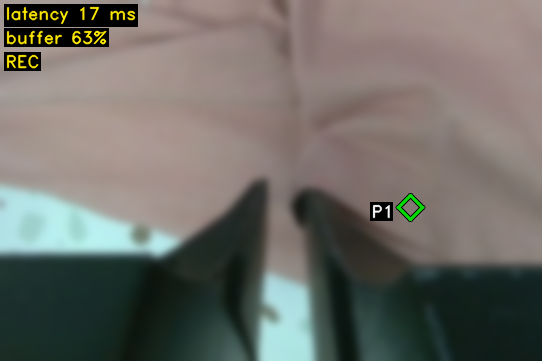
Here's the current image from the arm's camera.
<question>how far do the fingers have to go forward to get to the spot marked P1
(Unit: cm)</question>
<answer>0.6 centimetres</answer>
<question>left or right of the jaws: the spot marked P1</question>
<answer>Right</answer>
